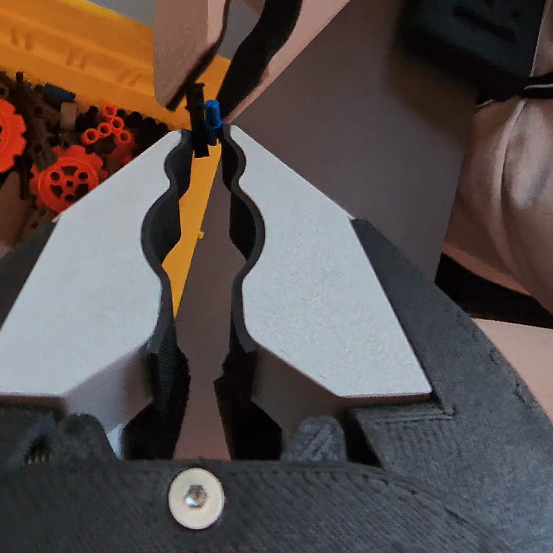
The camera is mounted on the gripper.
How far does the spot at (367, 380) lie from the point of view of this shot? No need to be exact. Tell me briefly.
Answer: The spot at (367, 380) sits 73 millimetres from the camera.
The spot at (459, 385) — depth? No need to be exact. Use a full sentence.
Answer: The spot at (459, 385) has a depth from the camera of 74 millimetres.
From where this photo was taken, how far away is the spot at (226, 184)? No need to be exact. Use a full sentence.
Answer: As far as I can tell, the spot at (226, 184) is 123 millimetres from the camera.
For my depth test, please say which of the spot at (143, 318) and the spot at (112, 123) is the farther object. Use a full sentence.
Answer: Between the spot at (143, 318) and the spot at (112, 123), the more distant from the lens is the spot at (112, 123).
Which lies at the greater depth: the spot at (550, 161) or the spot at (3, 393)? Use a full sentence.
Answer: In this photo, of the spot at (550, 161) and the spot at (3, 393), the more distant one is the spot at (550, 161).
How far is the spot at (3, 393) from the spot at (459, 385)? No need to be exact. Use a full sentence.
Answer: From the spot at (3, 393) to the spot at (459, 385) it is 63 millimetres.
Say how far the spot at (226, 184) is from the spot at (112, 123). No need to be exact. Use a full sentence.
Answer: Between the spot at (226, 184) and the spot at (112, 123), the distance is 139 millimetres.
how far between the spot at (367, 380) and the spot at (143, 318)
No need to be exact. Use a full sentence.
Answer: As the crow flies, the spot at (367, 380) to the spot at (143, 318) is 35 millimetres.
